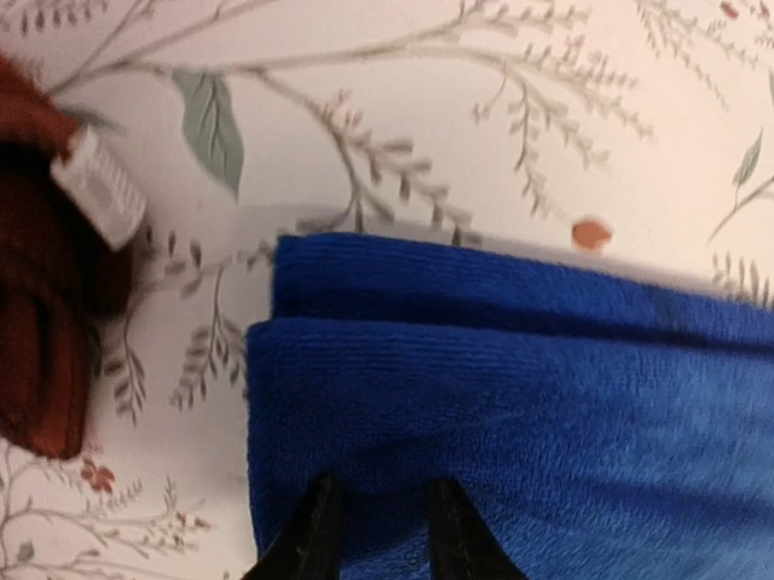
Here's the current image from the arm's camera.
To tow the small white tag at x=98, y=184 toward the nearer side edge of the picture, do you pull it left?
Yes
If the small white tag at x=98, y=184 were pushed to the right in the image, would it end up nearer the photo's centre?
Yes
